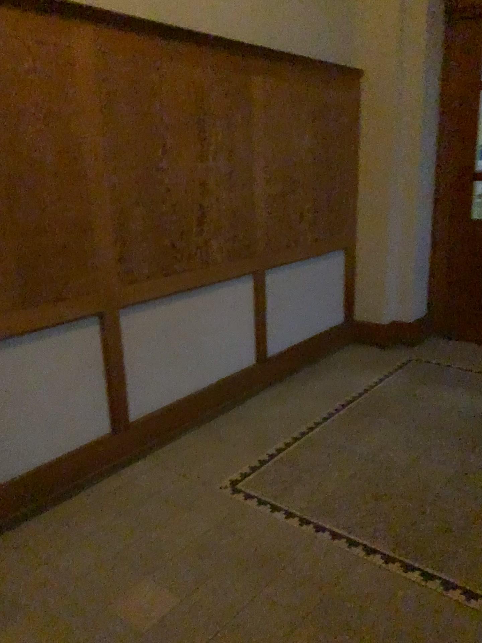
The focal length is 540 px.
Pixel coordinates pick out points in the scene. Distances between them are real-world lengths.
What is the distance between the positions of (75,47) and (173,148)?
0.69 m

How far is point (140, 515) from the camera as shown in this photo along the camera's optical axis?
8.15ft

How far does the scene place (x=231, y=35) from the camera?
10.2 ft

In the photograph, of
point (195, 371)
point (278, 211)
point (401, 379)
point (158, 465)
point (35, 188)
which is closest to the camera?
point (35, 188)

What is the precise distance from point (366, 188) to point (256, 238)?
1.41 metres

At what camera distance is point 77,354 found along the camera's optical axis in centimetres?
263

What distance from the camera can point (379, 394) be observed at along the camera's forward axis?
12.3 feet

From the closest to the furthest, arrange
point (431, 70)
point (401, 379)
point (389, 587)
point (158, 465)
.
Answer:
point (389, 587)
point (158, 465)
point (401, 379)
point (431, 70)

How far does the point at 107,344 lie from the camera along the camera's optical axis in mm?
2748

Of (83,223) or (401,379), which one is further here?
(401,379)

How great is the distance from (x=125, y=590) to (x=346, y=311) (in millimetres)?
3214

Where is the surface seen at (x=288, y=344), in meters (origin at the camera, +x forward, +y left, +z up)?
(4.06, -0.37, -0.22)

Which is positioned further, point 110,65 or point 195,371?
point 195,371

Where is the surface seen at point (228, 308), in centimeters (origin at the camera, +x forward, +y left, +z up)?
(348, 7, 4)

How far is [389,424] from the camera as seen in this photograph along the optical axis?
10.8 ft

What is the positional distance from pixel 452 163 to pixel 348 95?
1047 mm

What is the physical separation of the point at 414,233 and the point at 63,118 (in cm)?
321

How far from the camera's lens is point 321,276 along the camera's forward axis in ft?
14.1

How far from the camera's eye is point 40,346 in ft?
8.11

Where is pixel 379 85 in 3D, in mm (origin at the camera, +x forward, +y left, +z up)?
(4238, -1098, 1806)

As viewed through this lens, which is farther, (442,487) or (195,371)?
(195,371)

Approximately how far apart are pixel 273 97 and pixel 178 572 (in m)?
2.82

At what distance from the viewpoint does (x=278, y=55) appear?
11.4 ft
